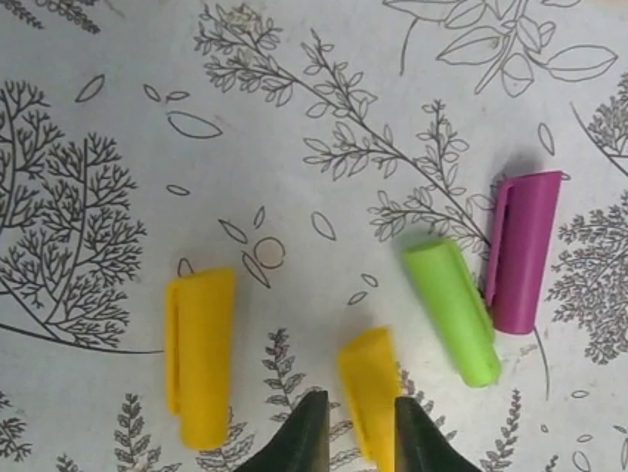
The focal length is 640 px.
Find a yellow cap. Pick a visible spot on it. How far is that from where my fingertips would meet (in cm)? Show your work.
Where the fingertips would meet: at (366, 411), depth ≈ 14.9 cm
Yellow cap: at (200, 293), depth ≈ 13.6 cm
Ahead = object depth - fingertip depth = 13.6 - 14.9 = -1.3 cm
Right of the fingertips ≈ -3.5 cm
Down from the fingertips ≈ -2.7 cm
Total distance = sqrt(ahead^2 + right^2 + down^2) = sqrt((-1.3)^2 + (-3.5)^2 + (-2.7)^2) = 4.6 cm
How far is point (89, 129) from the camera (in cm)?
12.9
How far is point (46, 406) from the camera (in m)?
0.141
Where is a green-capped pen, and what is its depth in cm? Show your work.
Position in the image: (435, 261)
Edge pixels: (434, 323), (482, 301)
Size in the image = sqrt((482 - 434)^2 + (323 - 301)^2) = 53 px
True size ≈ 1.3 cm
Depth = focal length * true size / size in the image = 640 * 1.3 / 53 = 15.7 cm
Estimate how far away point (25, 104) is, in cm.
12.4
